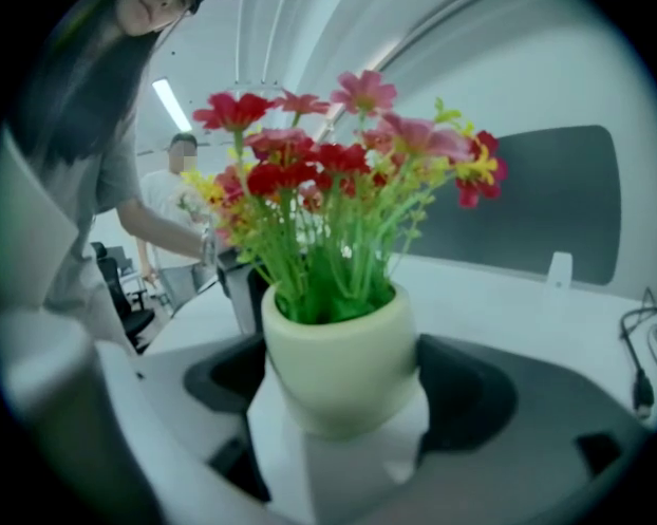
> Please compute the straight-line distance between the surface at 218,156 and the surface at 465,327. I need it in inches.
190.8 in
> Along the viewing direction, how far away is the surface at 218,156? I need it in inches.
119.0 in
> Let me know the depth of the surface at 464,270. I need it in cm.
27.6 cm
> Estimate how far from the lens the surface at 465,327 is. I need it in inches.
5.8 in
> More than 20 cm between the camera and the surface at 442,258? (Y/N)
Y
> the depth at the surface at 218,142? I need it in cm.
284.8 cm
